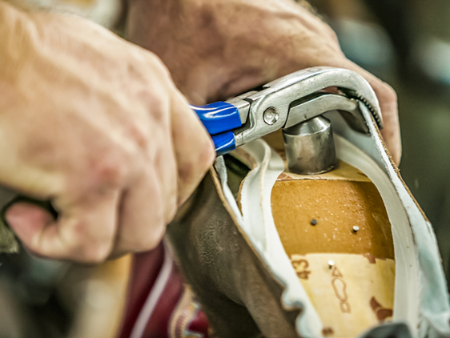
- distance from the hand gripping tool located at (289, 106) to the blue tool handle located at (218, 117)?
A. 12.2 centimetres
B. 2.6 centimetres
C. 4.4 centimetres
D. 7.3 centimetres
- C.
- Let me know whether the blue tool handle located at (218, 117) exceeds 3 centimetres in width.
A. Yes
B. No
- B.
